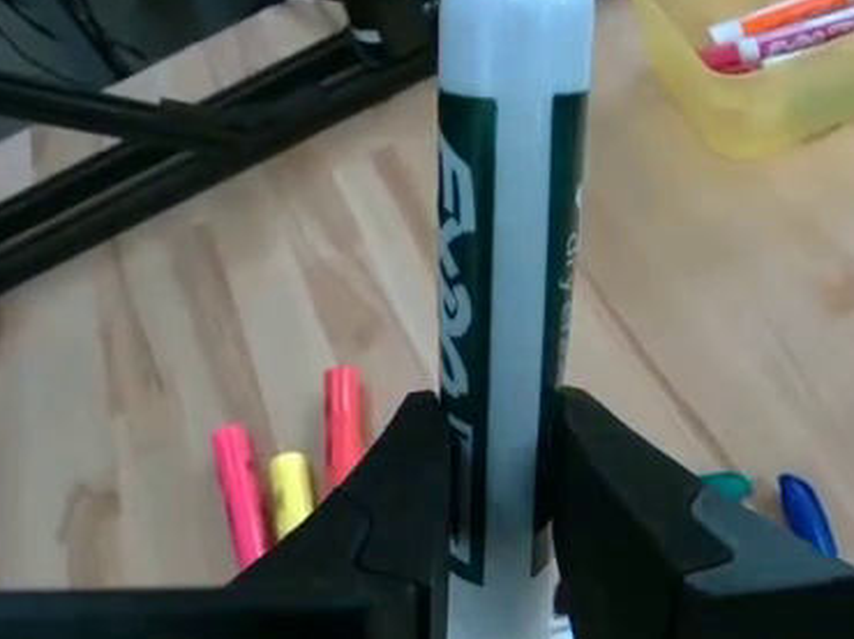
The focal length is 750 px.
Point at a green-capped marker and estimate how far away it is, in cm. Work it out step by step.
Position in the image: (508, 241)
Opposite edges: (437, 279), (571, 285)
Apparent span = √((571 − 437)² + (285 − 279)²) = 134 px
Real span ≈ 1.6 cm
Distance = focal length × real span ÷ apparent span = 750 × 1.6 ÷ 134 = 9.0 cm
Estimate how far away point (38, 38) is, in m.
1.48
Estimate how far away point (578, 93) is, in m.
0.08
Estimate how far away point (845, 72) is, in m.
0.38
